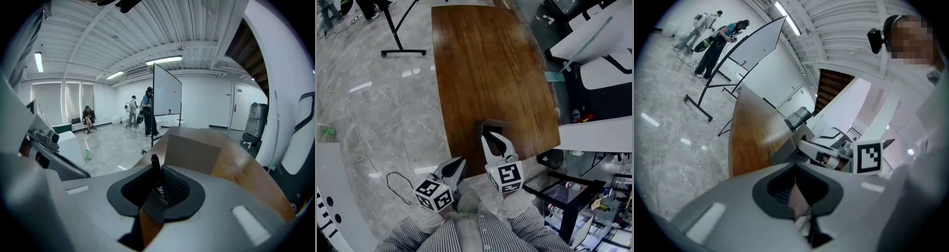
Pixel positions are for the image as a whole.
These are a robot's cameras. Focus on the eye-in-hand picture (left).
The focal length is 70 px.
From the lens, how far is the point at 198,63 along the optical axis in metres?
2.033

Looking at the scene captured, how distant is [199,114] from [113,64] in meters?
4.093

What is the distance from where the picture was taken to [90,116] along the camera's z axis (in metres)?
2.672

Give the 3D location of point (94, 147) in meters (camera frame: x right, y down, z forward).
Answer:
(-1.721, 0.544, 1.630)

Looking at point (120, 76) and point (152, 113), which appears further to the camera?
point (120, 76)

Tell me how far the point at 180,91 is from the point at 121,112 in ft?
12.814

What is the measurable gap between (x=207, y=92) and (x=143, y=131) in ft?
10.061

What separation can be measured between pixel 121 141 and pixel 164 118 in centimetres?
214.2

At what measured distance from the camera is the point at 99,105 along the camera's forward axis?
11.990 feet

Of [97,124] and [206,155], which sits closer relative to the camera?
[206,155]

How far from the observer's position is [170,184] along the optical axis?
0.289ft

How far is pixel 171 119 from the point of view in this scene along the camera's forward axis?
3378mm

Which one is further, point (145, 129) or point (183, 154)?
point (145, 129)

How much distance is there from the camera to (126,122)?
3.764 m

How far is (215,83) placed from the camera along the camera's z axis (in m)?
2.314

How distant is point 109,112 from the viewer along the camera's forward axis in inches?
166.95

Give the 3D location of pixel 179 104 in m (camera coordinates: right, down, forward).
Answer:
(0.567, -0.595, 1.901)
